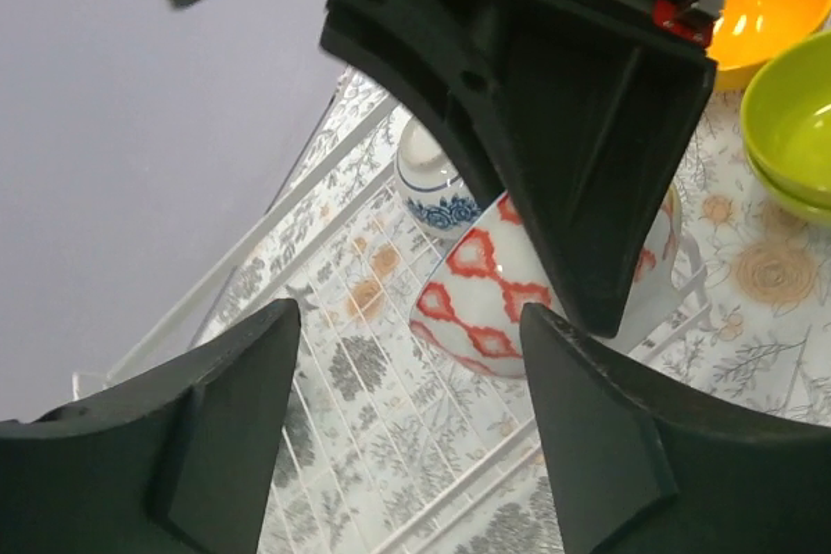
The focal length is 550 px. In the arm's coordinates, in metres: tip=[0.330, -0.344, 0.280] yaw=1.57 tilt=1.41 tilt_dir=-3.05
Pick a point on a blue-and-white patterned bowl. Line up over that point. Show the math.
Blue-and-white patterned bowl: at (439, 200)
Going straight down, the gripper lands at: (456, 346)
Error right in the image ≈ -0.072 m
Error up in the image ≈ 0.159 m
Image right, in the arm's axes = (cos(yaw), sin(yaw)) = (cos(1.57), sin(1.57)) = (0.001, 1.000)
Image up, in the arm's axes = (-sin(yaw), cos(yaw)) = (-1.000, 0.001)
Move = error right · image right + error up · image up = -0.072 · (0.001, 1.000) + 0.159 · (-1.000, 0.001) = (-0.159, -0.072) m
Target = tip + move = (0.330, -0.344) + (-0.159, -0.072) = (0.171, -0.416) m
Distance to move = √((-0.159)² + (-0.072)²) = 0.175 m
Lined up already (within 0.02 m)? 0.175 ≥ 0.02, so no
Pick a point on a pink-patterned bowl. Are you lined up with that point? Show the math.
Pink-patterned bowl: at (472, 299)
Going straight down, the gripper lands at: (456, 346)
Error right in the image ≈ 0.011 m
Error up in the image ≈ 0.010 m
Image right, in the arm's axes = (cos(yaw), sin(yaw)) = (cos(1.57), sin(1.57)) = (0.001, 1.000)
Image up, in the arm's axes = (-sin(yaw), cos(yaw)) = (-1.000, 0.001)
Move = error right · image right + error up · image up = 0.011 · (0.001, 1.000) + 0.010 · (-1.000, 0.001) = (-0.010, 0.011) m
Target = tip + move = (0.330, -0.344) + (-0.010, 0.011) = (0.320, -0.333) m
Distance to move = √((-0.010)² + 0.011²) = 0.015 m
Lined up (within 0.02 m)? 0.015 < 0.02, so yes
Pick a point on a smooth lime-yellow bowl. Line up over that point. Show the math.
Smooth lime-yellow bowl: at (805, 104)
Going straight down, the gripper lands at: (456, 346)
Error right in the image ≈ 0.157 m
Error up in the image ≈ 0.179 m
Image right, in the arm's axes = (cos(yaw), sin(yaw)) = (cos(1.57), sin(1.57)) = (0.001, 1.000)
Image up, in the arm's axes = (-sin(yaw), cos(yaw)) = (-1.000, 0.001)
Move = error right · image right + error up · image up = 0.157 · (0.001, 1.000) + 0.179 · (-1.000, 0.001) = (-0.179, 0.157) m
Target = tip + move = (0.330, -0.344) + (-0.179, 0.157) = (0.151, -0.187) m
Distance to move = √((-0.179)² + 0.157²) = 0.238 m
Lined up already (within 0.02 m)? 0.238 ≥ 0.02, so no
